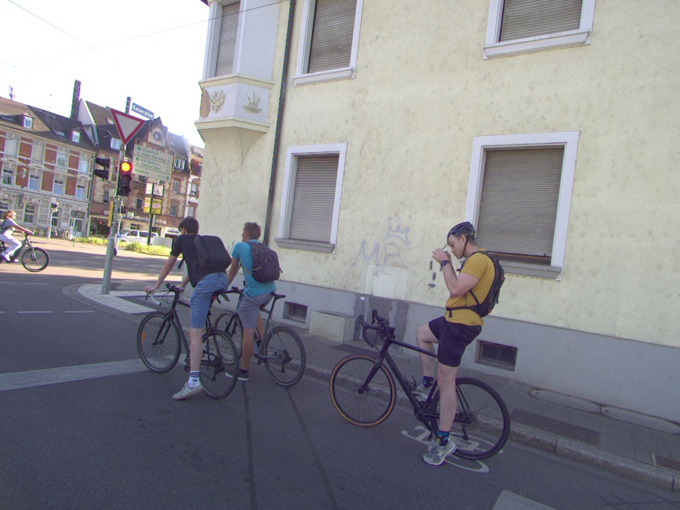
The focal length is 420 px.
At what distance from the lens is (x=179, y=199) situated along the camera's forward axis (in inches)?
2630

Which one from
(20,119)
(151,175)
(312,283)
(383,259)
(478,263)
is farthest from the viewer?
(20,119)

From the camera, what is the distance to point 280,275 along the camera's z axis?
202 inches

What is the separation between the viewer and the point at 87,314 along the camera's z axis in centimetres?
801

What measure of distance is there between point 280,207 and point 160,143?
6112cm

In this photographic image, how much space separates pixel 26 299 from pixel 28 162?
52.7m

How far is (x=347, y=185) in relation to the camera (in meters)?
8.11

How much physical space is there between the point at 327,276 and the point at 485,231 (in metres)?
3.09

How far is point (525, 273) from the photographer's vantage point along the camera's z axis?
20.0 ft

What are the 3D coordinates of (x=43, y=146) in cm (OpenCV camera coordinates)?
(-3500, -1229, 5169)

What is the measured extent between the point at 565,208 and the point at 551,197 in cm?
30

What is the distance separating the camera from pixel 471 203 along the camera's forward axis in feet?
22.1

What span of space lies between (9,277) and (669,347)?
1433 cm

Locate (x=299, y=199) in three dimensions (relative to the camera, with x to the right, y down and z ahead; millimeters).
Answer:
(-841, -1123, 8949)

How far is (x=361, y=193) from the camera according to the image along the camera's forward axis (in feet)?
26.0

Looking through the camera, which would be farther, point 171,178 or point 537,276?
point 171,178

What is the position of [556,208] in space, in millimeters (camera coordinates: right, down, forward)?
(3256, -677, 6174)

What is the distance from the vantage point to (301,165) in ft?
29.5

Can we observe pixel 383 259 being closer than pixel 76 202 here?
Yes

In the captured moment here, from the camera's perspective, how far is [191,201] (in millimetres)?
68694

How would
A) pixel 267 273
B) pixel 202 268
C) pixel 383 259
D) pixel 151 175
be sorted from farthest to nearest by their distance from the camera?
pixel 151 175
pixel 383 259
pixel 267 273
pixel 202 268

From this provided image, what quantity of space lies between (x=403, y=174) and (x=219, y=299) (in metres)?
4.26

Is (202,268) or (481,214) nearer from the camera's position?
(202,268)
